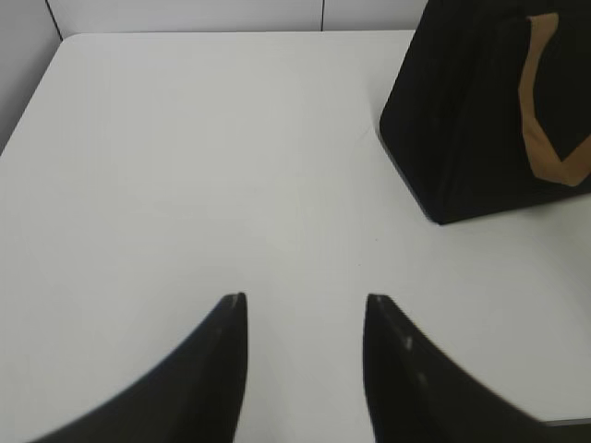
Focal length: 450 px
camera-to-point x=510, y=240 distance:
43.1 centimeters
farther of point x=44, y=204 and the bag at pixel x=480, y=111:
point x=44, y=204
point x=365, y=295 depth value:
39.0 centimeters
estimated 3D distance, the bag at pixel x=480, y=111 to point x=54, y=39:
58.5 centimeters
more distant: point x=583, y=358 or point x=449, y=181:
point x=449, y=181
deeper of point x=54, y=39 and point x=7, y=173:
point x=54, y=39
